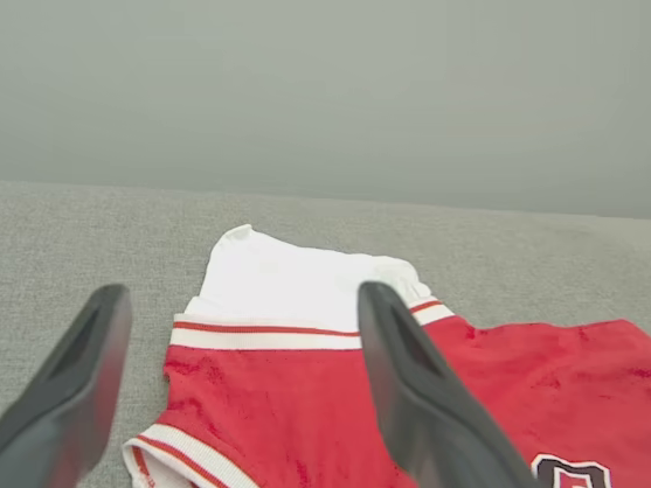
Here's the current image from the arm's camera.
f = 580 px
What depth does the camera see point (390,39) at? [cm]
61.5

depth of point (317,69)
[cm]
61.5

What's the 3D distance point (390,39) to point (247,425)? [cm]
48.5

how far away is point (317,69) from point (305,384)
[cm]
43.3

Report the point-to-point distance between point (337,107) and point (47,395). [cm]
59.5

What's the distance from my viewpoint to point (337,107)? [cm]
64.3

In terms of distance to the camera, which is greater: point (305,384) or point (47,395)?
point (305,384)

